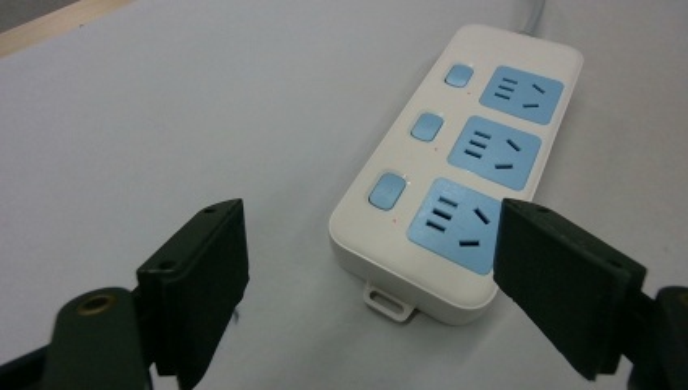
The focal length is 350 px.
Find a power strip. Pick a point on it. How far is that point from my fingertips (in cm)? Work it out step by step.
Where the fingertips would meet: pixel (374, 218), depth ≈ 11.4 cm
Power strip: pixel (460, 156), depth ≈ 16.3 cm
Ahead = object depth − fingertip depth = 16.3 − 11.4 = 4.9 cm
Right of the fingertips ≈ 4.4 cm
Down from the fingertips ≈ -2.5 cm
Distance = √(ahead² + right² + down²) = √(4.9² + 4.4² + (-2.5)²) = 7.0 cm
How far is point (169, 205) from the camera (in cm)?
19.5
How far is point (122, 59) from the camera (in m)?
0.273
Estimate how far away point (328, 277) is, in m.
0.167
